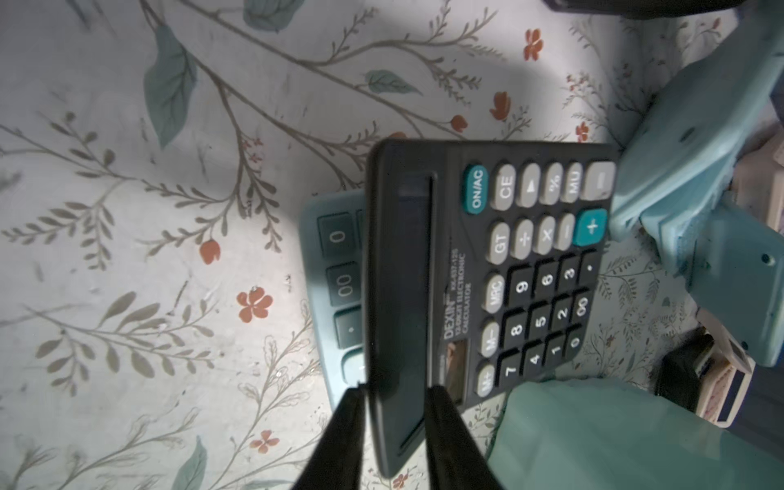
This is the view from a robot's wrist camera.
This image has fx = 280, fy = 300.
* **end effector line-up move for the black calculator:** 4 cm right; 5 cm up
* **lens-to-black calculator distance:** 11 cm
